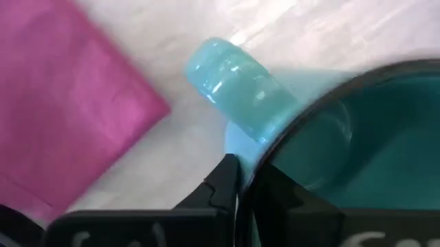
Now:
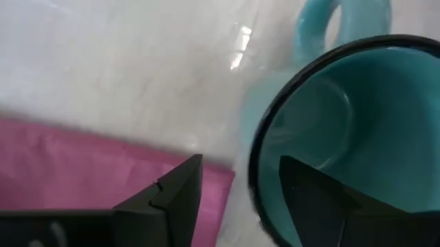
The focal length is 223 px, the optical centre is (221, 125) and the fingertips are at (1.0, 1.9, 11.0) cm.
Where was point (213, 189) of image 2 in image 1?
[132, 108]
